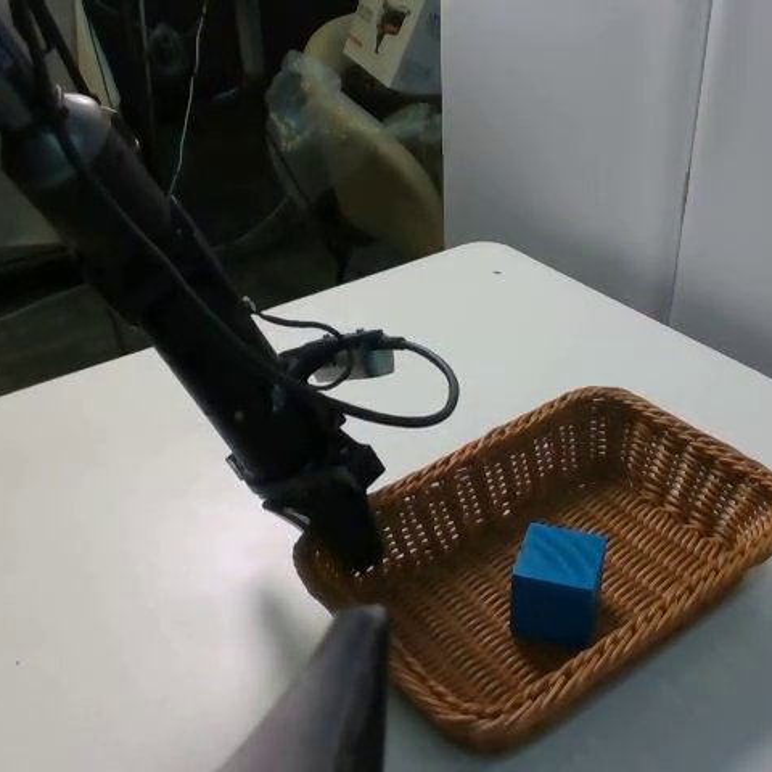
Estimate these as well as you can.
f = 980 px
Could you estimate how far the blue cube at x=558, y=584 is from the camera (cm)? 58
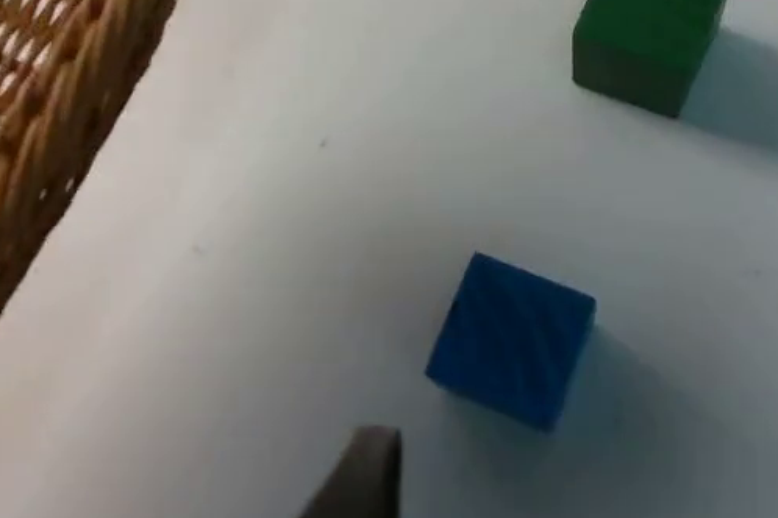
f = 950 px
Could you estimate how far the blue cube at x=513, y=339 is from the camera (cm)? 35
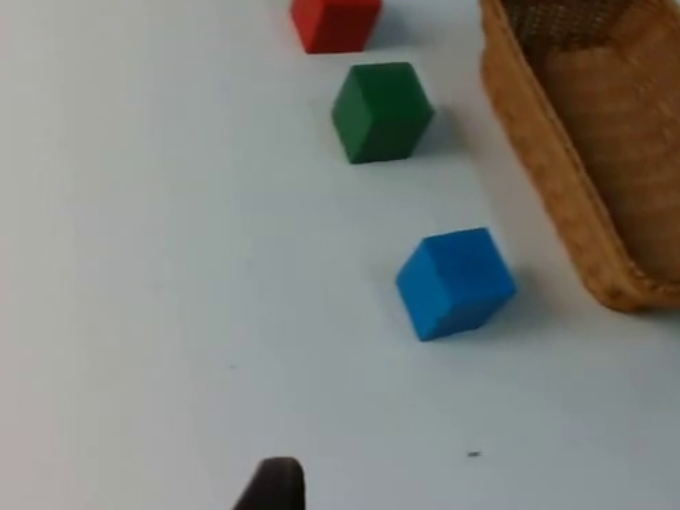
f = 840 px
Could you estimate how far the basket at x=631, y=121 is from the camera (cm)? 72
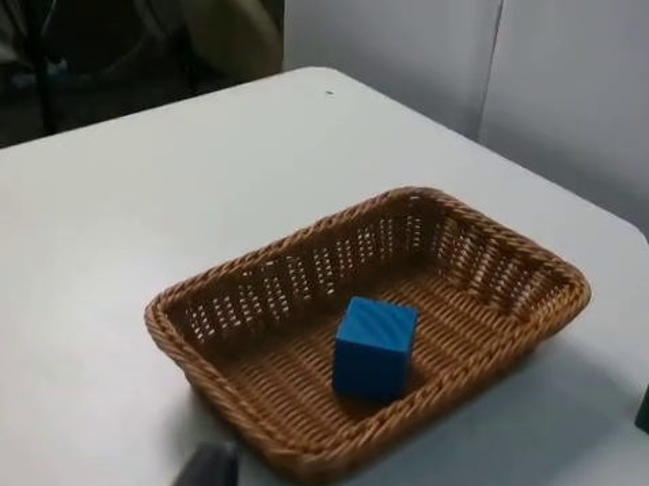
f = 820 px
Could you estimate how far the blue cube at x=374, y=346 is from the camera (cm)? 56
